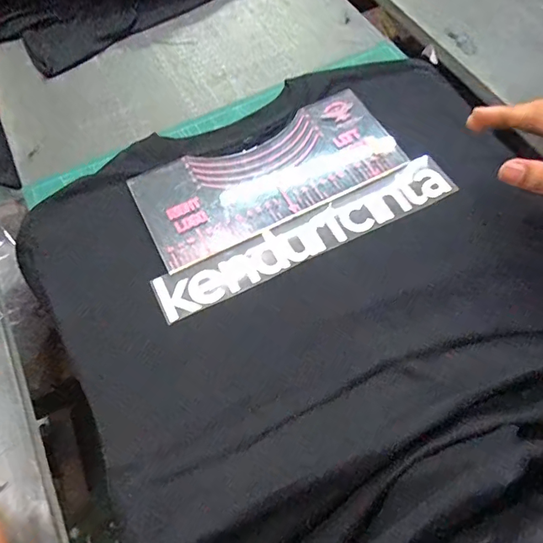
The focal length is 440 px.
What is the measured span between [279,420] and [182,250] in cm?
17.1

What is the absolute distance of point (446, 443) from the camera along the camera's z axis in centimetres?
31.7

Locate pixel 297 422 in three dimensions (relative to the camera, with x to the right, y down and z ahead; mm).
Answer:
(19, 114, 331)

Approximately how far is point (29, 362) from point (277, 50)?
1.436ft

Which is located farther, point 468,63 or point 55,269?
point 468,63

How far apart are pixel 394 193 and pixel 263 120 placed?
16.4 cm

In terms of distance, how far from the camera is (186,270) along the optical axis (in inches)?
15.35

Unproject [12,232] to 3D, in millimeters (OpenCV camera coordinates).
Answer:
(-250, -38, 422)

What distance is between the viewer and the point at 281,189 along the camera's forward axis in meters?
0.424

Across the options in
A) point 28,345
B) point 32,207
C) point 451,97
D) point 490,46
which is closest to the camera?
point 28,345

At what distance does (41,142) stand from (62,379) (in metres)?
0.269

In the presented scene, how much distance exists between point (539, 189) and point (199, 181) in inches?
11.42

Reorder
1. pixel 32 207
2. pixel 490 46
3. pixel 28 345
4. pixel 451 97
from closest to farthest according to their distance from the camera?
pixel 28 345, pixel 32 207, pixel 451 97, pixel 490 46

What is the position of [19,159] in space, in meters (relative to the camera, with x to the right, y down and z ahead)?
(-0.271, -0.120, 0.471)

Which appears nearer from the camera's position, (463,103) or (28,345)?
(28,345)

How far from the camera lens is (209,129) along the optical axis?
1.544 ft

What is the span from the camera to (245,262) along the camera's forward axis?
1.291 feet

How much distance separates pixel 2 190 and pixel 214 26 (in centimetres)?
32.8

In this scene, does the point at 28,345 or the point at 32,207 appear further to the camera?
the point at 32,207

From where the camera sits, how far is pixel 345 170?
435 mm

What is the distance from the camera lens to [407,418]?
1.073 ft

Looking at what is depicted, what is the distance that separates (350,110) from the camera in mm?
465

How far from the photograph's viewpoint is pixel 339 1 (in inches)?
22.31
